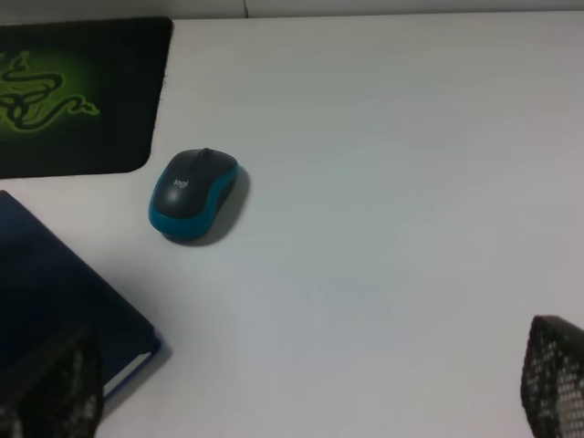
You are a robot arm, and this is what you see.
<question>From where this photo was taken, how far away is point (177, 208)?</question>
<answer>Its depth is about 16.8 in.</answer>
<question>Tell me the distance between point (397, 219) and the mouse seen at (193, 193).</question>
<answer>The distance is about 6.5 in.</answer>
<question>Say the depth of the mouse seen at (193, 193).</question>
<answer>It's roughly 16.9 in from the lens.</answer>
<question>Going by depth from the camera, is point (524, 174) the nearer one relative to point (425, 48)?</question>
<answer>Yes</answer>
